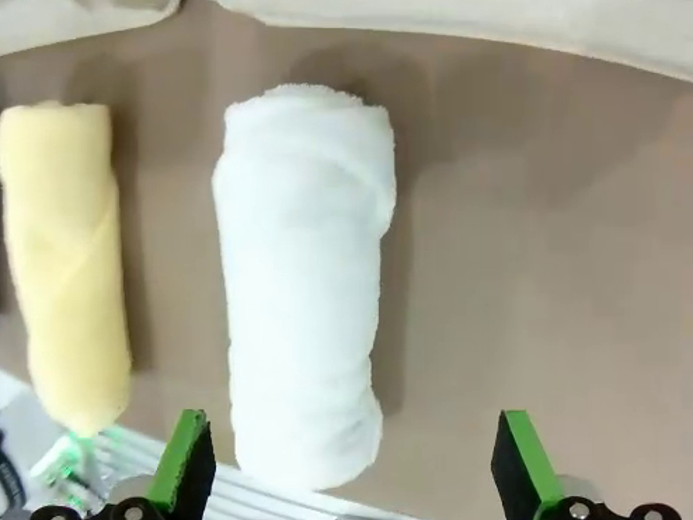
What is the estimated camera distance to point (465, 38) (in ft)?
0.771

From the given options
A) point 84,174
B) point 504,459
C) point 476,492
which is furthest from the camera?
point 476,492

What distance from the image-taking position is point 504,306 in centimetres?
27.2

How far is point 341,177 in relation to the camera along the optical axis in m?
0.214

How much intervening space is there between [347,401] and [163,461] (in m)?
0.156

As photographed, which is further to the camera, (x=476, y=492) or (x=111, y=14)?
(x=476, y=492)

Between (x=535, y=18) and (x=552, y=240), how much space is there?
0.397 ft

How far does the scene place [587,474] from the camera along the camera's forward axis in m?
0.289

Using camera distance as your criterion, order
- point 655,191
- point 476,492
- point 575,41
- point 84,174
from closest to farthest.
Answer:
point 575,41, point 655,191, point 84,174, point 476,492

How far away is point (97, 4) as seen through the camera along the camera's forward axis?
0.747 feet

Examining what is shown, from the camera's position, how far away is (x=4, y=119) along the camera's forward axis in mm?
254

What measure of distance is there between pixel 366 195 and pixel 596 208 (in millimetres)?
120

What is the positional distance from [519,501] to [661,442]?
23.2cm

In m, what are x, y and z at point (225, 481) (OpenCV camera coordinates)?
(-0.159, 0.283, 0.604)

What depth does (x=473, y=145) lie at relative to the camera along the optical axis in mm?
251

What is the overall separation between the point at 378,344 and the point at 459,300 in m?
0.058

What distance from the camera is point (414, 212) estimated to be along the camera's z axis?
272mm

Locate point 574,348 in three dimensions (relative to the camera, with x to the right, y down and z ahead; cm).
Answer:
(12.9, 4.9, 26.6)

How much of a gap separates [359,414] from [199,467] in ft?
0.510

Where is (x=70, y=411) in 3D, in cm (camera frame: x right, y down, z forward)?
(-19.5, 10.4, 31.2)

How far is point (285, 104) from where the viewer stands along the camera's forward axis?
204 millimetres

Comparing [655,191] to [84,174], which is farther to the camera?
[84,174]

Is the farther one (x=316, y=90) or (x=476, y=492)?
(x=476, y=492)
